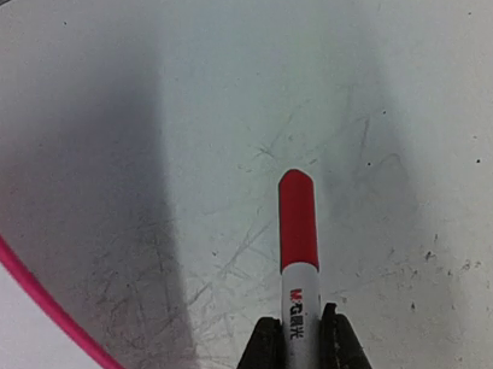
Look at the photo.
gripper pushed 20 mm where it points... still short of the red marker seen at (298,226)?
yes
